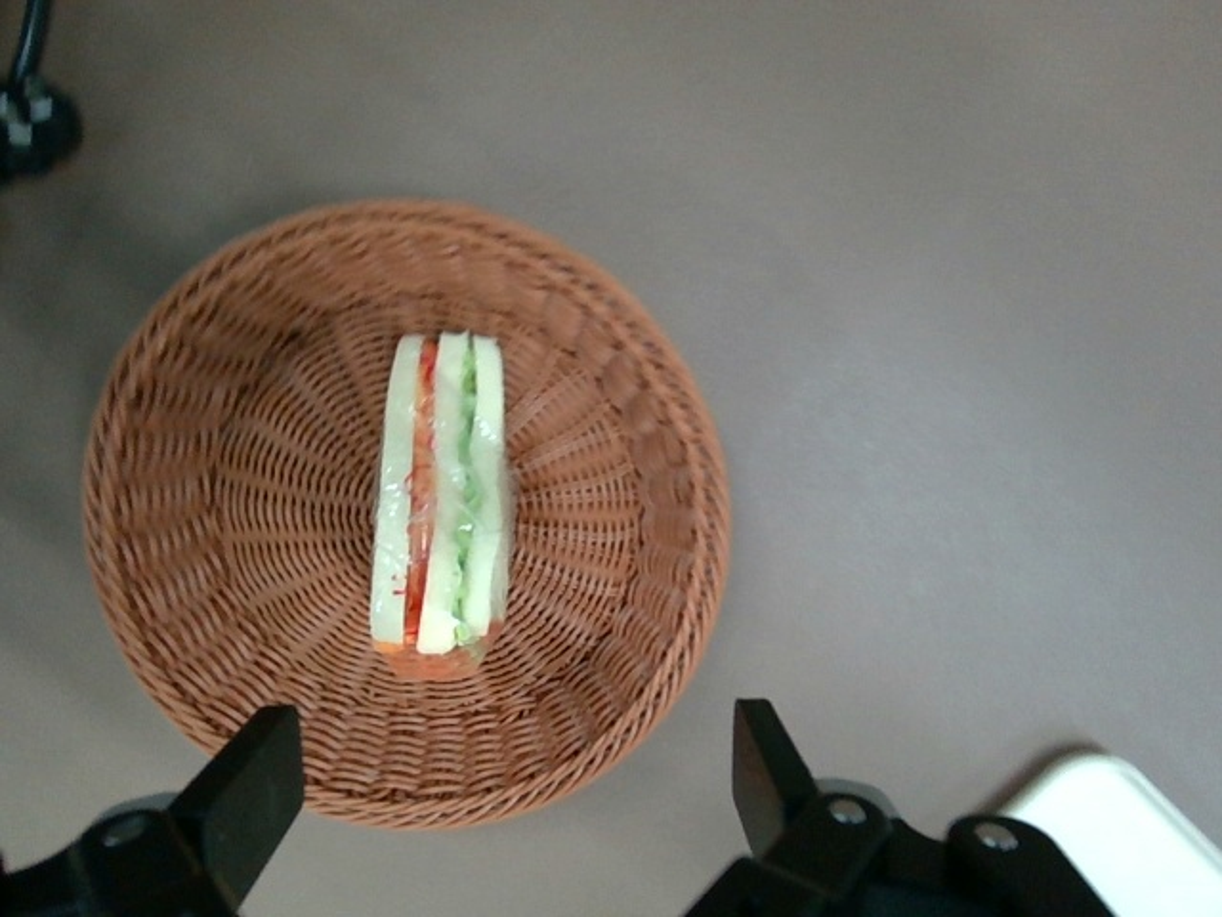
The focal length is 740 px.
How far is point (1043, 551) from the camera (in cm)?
40.3
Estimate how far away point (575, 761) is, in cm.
35.5
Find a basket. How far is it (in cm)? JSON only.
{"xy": [231, 461], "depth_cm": 37.4}
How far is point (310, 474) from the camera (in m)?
0.376
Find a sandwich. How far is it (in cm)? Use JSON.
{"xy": [440, 499], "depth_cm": 29.4}
